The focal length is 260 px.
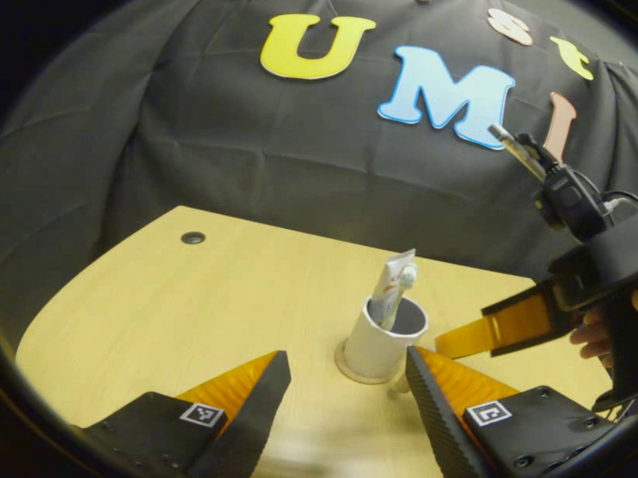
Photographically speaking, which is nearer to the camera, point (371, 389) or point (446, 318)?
point (371, 389)

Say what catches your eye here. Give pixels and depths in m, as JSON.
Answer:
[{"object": "round coaster", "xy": [349, 372], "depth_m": 0.306}, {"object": "white cup", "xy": [384, 344], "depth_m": 0.257}]

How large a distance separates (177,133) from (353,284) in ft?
2.706

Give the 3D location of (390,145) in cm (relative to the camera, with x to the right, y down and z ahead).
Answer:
(20.6, -31.7, 67.4)

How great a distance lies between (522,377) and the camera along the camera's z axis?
28.2 centimetres

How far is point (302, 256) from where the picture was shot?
0.593 m

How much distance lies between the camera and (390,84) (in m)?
0.599

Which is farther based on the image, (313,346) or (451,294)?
(451,294)

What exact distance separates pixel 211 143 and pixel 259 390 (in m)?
0.849

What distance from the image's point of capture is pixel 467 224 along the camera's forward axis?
720 mm

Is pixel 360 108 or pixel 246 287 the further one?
pixel 360 108

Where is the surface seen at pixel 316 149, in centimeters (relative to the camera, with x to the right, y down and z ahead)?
(-1.4, -30.6, 71.1)

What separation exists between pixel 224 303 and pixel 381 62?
2.729 ft

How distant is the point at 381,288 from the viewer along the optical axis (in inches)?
10.48

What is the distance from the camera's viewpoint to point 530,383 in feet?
0.860

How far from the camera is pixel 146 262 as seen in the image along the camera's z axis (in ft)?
1.433

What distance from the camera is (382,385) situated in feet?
0.959

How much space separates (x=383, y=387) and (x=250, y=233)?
0.523m
